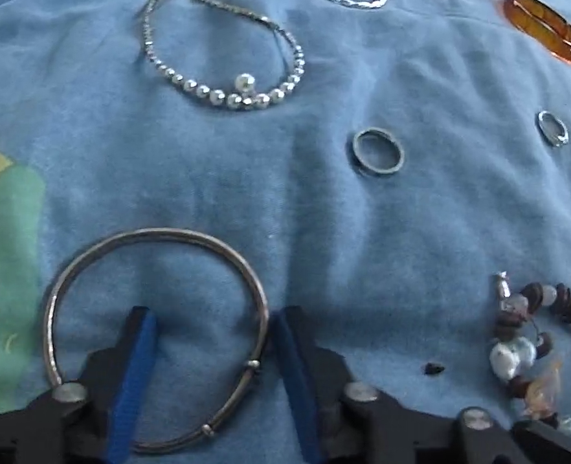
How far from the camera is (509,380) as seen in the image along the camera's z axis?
0.11 meters

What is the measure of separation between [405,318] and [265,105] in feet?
0.29

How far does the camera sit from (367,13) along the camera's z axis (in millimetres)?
183

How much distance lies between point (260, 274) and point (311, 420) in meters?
0.05

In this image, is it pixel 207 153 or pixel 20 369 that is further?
pixel 207 153

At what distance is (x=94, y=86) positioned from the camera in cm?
13.7

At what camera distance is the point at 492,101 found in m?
0.16

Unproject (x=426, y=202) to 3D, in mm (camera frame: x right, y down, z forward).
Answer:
(50, -10, 134)

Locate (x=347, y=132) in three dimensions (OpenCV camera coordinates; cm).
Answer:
(2.4, -3.6, 14.3)

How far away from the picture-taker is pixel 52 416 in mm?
63

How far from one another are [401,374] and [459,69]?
0.474ft

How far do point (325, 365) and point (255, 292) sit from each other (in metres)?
0.03

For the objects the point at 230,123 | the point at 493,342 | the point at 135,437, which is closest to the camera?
the point at 135,437

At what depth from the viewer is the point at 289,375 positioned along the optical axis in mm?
97

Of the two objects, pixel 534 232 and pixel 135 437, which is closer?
pixel 135 437

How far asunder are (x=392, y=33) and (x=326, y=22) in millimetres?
34

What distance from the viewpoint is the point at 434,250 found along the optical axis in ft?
0.41

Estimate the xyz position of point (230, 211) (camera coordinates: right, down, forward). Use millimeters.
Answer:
(-17, -6, 123)

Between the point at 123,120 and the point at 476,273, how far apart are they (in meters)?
0.14

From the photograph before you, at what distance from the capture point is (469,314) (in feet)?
0.39

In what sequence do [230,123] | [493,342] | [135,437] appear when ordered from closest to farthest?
[135,437], [493,342], [230,123]

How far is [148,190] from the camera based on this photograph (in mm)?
121

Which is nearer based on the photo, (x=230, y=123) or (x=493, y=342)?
(x=493, y=342)
